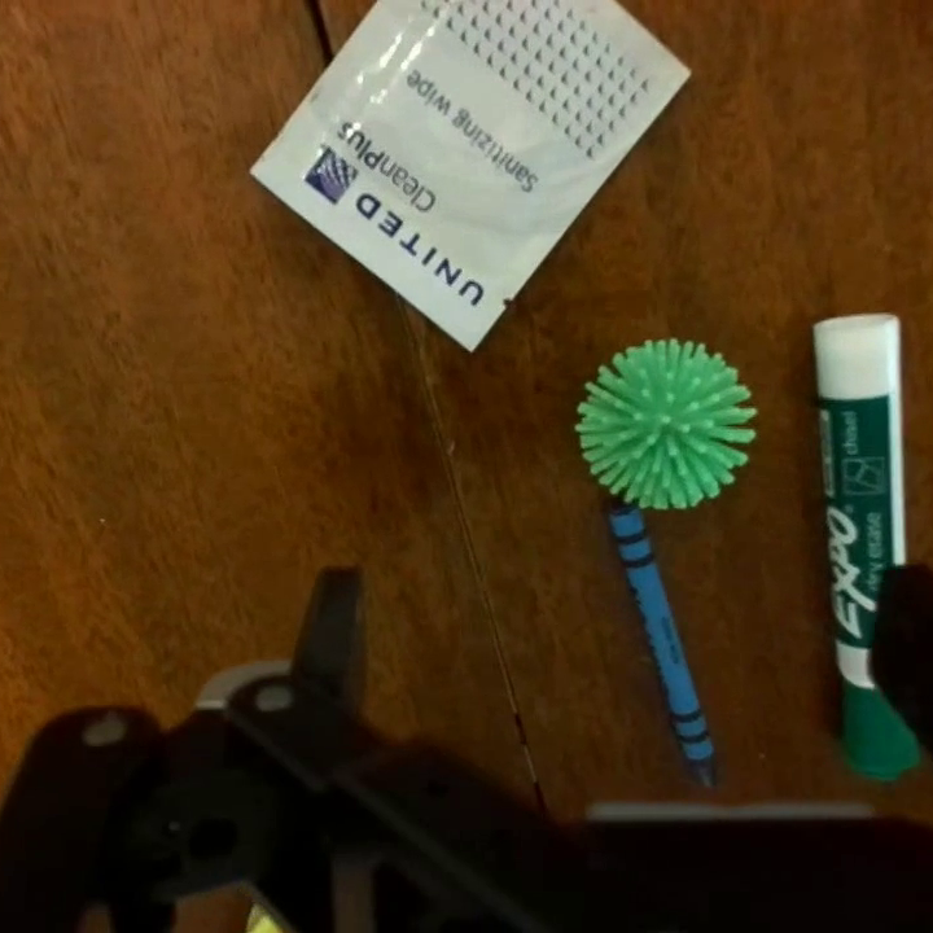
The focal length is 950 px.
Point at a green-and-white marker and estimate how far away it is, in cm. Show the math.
Position in the image: (866, 518)
Edge pixels: (856, 314), (877, 779)
Size in pixels = √((877 − 856)² + (779 − 314)²) = 465 px
Physical size ≈ 12.1 cm
Depth = focal length × physical size ÷ size in pixels = 950 × 12.1 ÷ 465 = 24.7 cm
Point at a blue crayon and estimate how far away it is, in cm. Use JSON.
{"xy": [662, 635], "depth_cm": 23.7}
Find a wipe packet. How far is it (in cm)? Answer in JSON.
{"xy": [471, 156], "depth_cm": 21.5}
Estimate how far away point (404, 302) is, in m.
0.226
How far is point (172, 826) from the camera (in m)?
0.110
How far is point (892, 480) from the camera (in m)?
0.227
